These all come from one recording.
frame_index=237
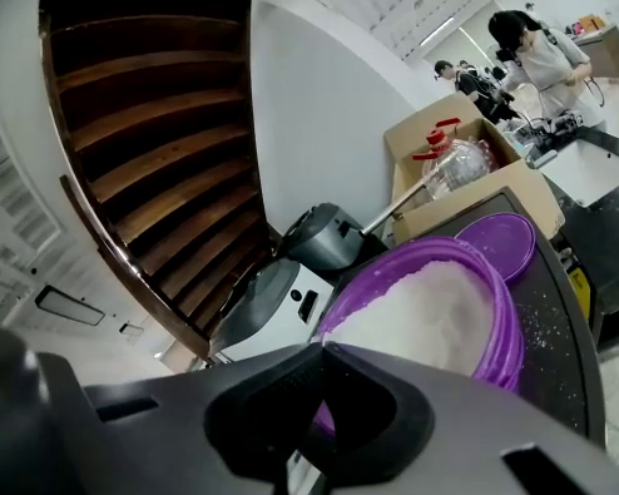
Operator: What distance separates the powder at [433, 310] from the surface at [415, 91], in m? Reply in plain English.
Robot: Somewhere around 1.59 m.
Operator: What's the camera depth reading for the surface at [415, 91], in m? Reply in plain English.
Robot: Close to 1.01 m.
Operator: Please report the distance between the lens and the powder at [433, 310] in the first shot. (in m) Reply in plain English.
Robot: Close to 0.14 m.
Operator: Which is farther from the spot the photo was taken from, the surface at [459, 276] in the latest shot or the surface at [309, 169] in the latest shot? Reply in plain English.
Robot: The surface at [309, 169] in the latest shot, by depth.
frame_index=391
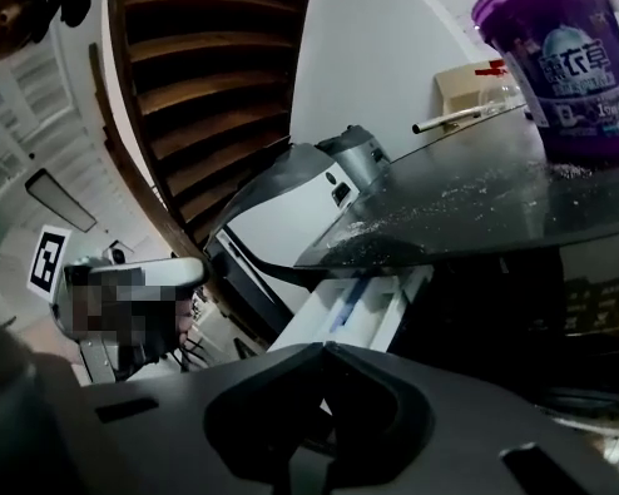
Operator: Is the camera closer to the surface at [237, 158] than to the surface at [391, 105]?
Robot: Nope
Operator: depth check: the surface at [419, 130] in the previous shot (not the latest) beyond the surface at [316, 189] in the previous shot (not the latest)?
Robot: Nope
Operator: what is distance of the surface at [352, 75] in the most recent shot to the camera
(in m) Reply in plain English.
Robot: About 1.10 m from the camera.
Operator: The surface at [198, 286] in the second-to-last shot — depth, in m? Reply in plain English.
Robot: About 1.59 m from the camera.
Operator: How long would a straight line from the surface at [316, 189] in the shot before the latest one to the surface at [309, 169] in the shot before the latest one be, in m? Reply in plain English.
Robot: Straight line: 0.18 m.
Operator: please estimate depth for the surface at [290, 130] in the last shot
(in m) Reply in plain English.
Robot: Roughly 1.68 m.
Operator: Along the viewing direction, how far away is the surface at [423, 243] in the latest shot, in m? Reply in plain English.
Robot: 0.15 m or so.
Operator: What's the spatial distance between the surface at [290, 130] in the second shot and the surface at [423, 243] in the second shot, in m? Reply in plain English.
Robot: They're about 1.93 m apart.
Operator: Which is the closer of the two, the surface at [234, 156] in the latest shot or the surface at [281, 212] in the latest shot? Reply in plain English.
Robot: The surface at [281, 212] in the latest shot is nearer.
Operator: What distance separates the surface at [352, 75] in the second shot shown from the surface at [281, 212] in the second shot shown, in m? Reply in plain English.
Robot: About 1.35 m, straight-line.
